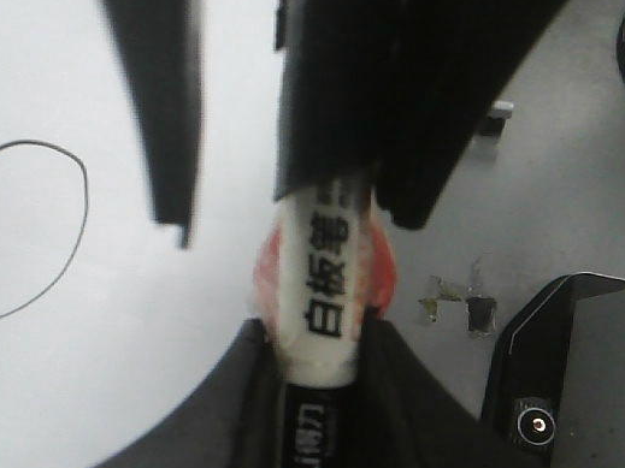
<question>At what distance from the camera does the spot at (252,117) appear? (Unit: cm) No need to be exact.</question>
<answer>43</answer>
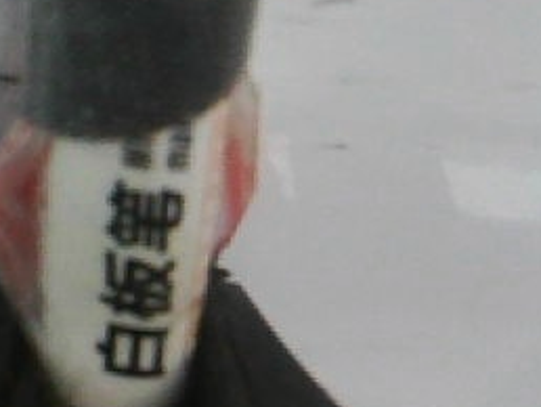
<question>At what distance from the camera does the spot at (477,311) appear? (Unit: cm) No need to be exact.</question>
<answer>13</answer>
